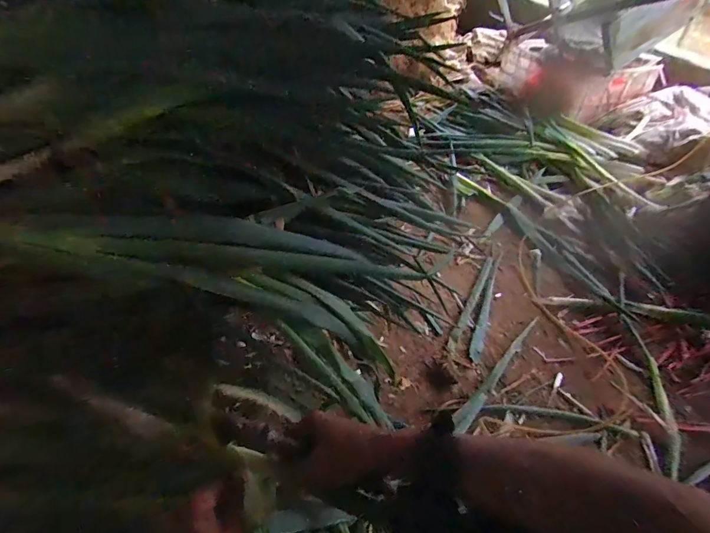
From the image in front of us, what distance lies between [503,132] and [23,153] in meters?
1.68

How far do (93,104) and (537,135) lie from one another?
1.60 meters

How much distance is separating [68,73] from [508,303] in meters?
1.14

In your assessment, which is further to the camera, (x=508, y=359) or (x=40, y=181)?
(x=508, y=359)

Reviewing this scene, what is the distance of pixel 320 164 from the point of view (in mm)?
693

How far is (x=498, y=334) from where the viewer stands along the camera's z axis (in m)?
1.09

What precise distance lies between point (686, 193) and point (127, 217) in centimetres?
161.9

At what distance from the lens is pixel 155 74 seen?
55.5 centimetres

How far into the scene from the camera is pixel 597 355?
105.0 centimetres

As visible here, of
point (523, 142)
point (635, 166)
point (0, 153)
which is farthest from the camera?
point (523, 142)

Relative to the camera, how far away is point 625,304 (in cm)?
115.5

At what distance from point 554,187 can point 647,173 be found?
0.30 metres

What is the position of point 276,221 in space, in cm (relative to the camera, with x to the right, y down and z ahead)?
(-11.8, -6.8, 58.8)

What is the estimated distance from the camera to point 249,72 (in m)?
0.60

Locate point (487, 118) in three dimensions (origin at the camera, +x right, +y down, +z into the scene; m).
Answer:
(0.604, -0.671, 1.764)

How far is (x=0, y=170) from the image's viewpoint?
540 millimetres

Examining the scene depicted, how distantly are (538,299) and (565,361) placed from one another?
0.21 meters

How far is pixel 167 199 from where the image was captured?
60.6 cm

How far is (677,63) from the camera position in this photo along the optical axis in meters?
1.56

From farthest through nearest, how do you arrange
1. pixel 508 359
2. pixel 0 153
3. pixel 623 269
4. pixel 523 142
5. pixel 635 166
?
pixel 523 142
pixel 635 166
pixel 623 269
pixel 508 359
pixel 0 153

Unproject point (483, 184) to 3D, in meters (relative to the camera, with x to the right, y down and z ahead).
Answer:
(0.504, -0.323, 1.526)

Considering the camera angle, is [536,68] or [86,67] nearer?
[86,67]

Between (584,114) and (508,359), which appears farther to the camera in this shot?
(584,114)
